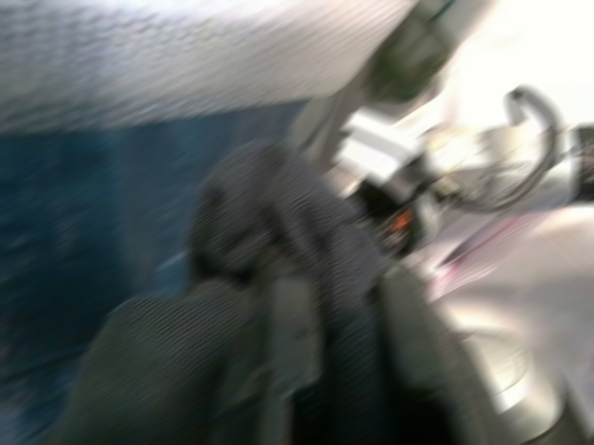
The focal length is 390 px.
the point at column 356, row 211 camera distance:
9.2 cm
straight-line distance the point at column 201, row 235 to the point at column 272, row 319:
5.5 cm
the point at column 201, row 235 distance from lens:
11.4 cm
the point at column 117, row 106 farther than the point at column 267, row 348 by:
15.2 cm
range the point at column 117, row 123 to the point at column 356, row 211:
18.6 cm
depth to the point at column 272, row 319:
6.7 cm
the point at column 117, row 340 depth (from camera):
8.4 cm
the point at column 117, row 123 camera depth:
22.4 cm
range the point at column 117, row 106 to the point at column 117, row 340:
16.9 cm
